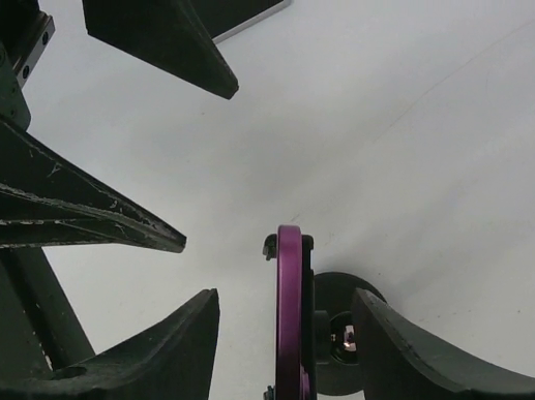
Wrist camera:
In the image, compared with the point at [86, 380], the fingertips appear higher.
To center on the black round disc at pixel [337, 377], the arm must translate right.
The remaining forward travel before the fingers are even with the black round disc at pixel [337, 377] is 6.1 cm.
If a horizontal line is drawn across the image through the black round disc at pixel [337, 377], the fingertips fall above it.
